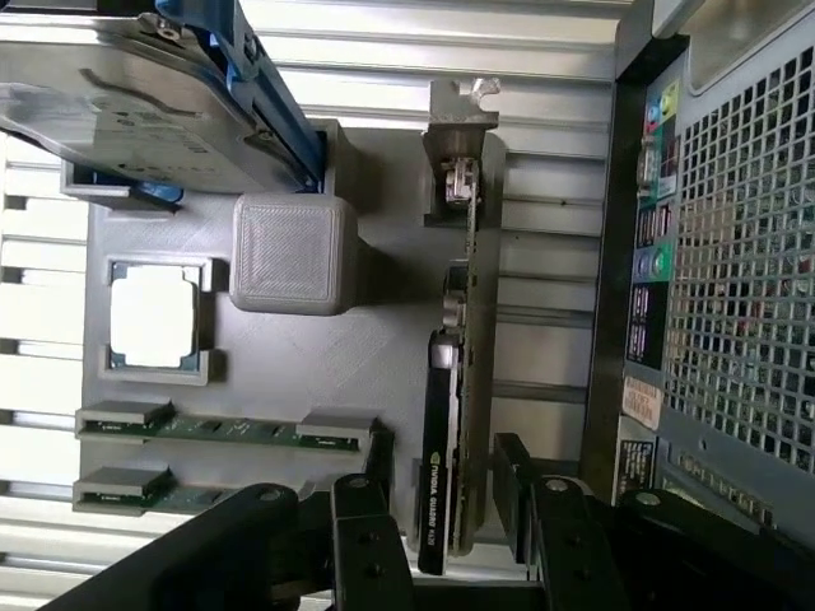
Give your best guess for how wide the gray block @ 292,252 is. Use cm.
Probably around 3.0 cm.
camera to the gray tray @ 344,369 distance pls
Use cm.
Maybe 25.9 cm.
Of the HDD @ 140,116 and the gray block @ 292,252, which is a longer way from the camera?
I'd go with the HDD.
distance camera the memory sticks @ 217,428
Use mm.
249 mm, roughly.
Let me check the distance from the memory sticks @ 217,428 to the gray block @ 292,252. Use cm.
Straight line: 16.5 cm.
